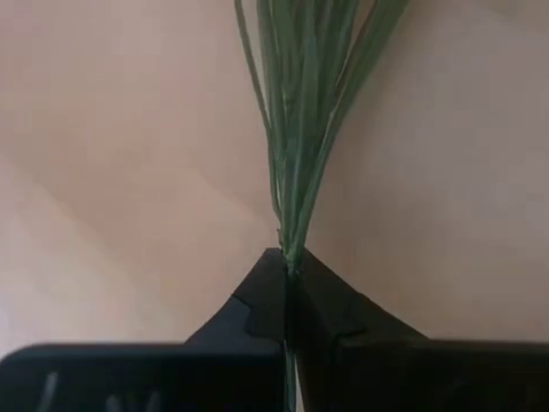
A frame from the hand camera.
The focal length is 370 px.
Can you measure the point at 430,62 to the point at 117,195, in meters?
0.120
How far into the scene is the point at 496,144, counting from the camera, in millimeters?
111
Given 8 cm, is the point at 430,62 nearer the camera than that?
No
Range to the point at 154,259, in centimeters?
13.6
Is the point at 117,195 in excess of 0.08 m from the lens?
Yes
